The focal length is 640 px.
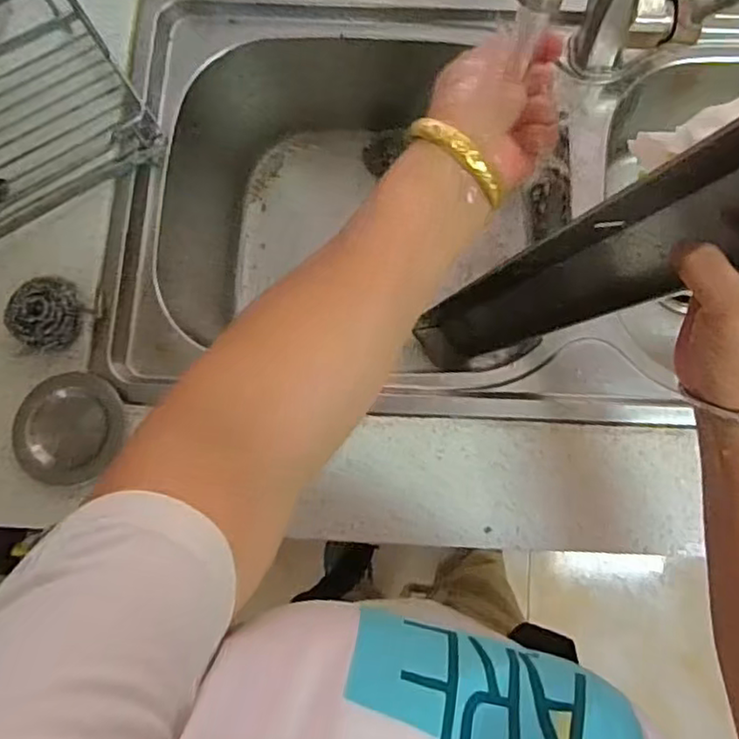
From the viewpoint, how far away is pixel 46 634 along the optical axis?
216mm

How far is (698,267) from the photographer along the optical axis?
281 millimetres

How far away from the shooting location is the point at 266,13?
618mm

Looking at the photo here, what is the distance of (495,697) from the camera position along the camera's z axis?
26.5 cm

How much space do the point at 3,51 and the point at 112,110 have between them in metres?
0.117

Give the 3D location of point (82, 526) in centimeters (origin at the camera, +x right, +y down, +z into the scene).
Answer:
(-10.2, 5.6, 25.3)

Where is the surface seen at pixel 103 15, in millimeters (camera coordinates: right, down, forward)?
(-252, -343, 627)

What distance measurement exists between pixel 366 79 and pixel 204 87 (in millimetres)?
207

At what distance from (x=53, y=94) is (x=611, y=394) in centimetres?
55.6

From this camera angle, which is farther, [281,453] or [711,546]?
[711,546]

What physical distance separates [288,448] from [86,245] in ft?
1.221

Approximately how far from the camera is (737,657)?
32.0 centimetres

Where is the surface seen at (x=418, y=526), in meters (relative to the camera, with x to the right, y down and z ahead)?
(0.042, 0.122, 0.513)

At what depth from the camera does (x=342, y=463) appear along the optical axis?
526 mm

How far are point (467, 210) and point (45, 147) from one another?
17.01 inches

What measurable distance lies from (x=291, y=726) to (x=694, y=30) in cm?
57.4

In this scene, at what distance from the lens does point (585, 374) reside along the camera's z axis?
1.731 feet

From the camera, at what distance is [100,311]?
0.572 m

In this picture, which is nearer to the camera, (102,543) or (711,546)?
(102,543)

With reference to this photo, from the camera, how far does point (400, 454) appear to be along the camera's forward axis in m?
0.521

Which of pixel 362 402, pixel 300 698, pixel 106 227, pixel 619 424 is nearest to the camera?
pixel 300 698

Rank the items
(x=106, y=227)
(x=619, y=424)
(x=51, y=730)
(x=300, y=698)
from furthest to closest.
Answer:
(x=106, y=227) > (x=619, y=424) > (x=300, y=698) > (x=51, y=730)

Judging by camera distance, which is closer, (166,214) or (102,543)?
(102,543)
